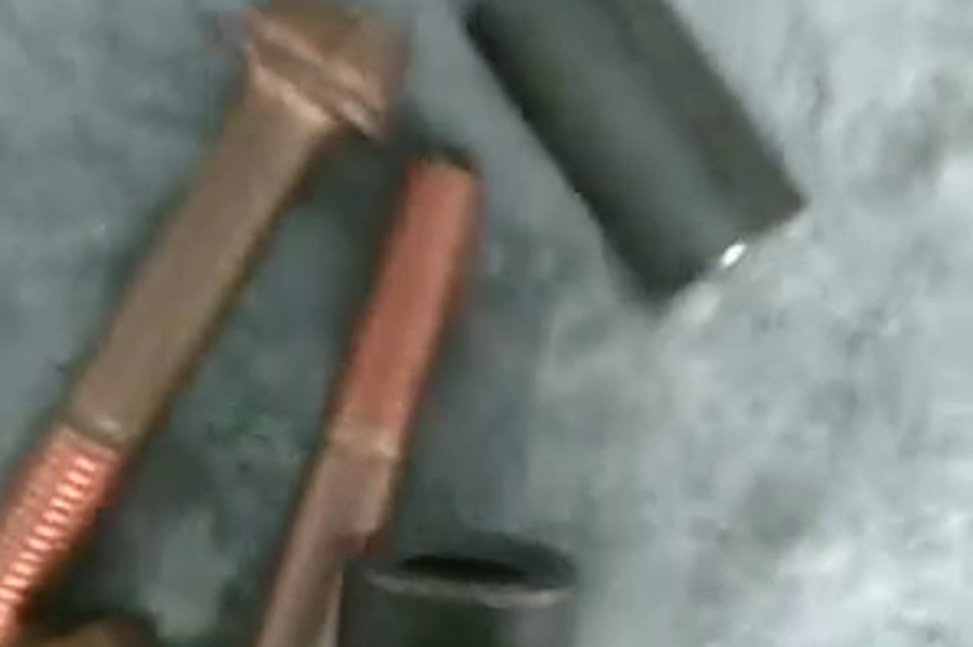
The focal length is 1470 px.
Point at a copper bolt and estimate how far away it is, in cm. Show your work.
Position in the image: (321, 63)
Opposite edges: (51, 572), (346, 11)
Size in the image = √((346 − 51)² + (572 − 11)²) = 634 px
Physical size ≈ 6.3 cm
Distance = focal length × physical size ÷ size in the image = 1470 × 6.3 ÷ 634 = 14.6 cm
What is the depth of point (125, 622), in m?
0.15
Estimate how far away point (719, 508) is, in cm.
15.4
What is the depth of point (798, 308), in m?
0.15
